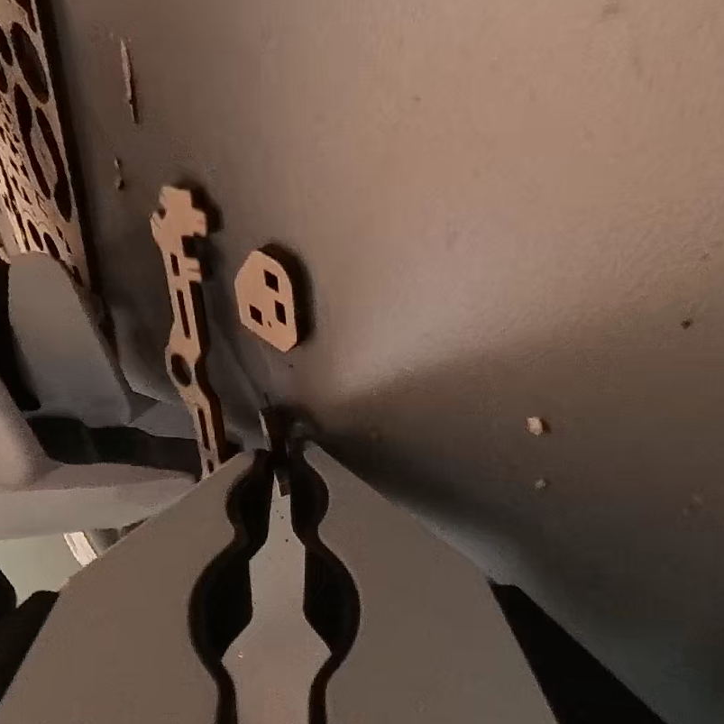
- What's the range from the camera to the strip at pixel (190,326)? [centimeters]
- 16.2 cm.
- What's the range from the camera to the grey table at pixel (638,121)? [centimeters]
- 7.3 cm.
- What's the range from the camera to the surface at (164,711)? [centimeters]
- 7.0 cm.
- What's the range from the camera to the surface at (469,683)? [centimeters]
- 7.7 cm.
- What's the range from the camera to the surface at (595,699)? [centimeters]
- 7.6 cm.
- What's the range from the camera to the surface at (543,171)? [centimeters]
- 8.3 cm.
